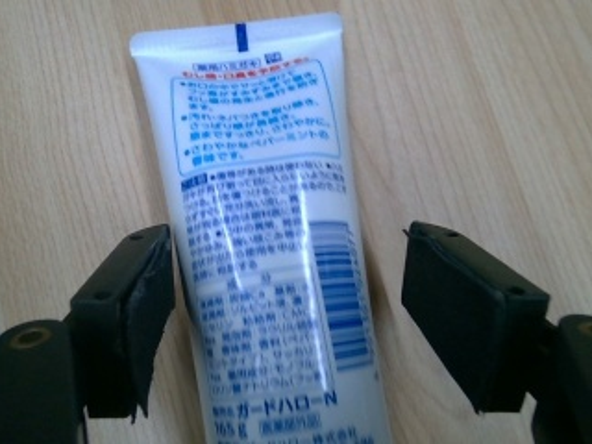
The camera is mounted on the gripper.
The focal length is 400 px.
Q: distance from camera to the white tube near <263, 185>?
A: ~9.0 centimeters
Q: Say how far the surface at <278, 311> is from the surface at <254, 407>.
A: ~1.9 centimeters
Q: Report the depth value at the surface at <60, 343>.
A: ~5.7 centimeters
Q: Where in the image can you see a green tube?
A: green tube not visible
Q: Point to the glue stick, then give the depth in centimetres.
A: glue stick not visible
